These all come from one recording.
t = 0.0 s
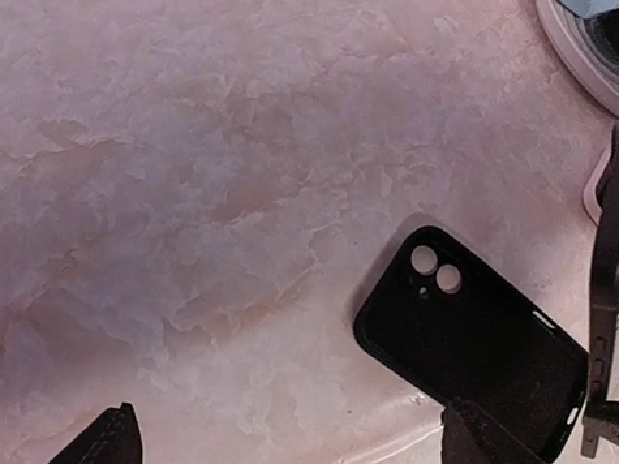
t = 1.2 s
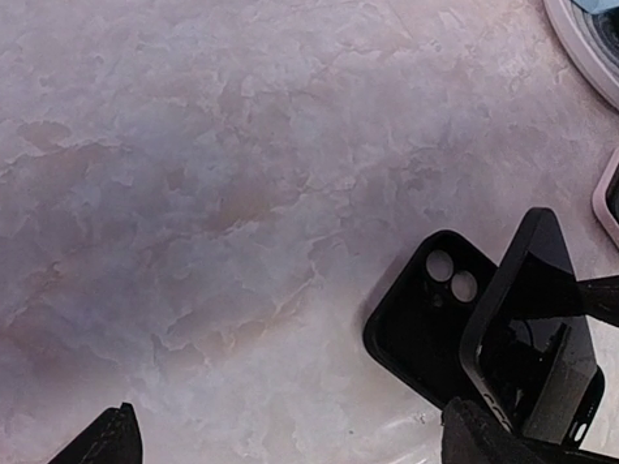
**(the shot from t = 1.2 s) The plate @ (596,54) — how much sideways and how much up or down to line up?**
You'd go 10.1 inches right and 2.5 inches up.

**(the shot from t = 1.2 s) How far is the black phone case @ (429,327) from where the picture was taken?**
8.2 inches, roughly.

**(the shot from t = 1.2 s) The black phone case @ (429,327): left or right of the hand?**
Pretty sure it's right.

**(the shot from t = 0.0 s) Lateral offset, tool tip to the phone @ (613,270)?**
Just about 2.9 inches right.

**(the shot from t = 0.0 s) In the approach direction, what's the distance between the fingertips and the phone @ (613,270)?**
It's 0.3 inches.

